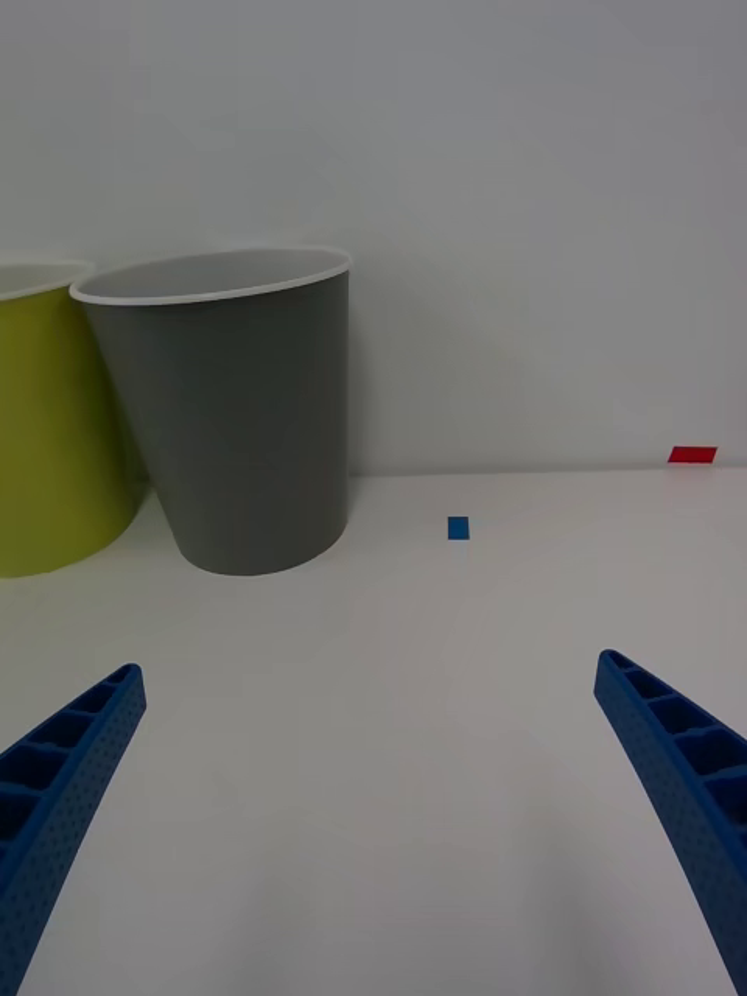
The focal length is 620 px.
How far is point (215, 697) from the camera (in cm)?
39.3
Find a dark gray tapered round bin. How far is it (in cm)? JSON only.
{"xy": [237, 399], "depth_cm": 41.5}
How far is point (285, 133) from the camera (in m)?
0.489
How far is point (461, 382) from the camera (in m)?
0.592
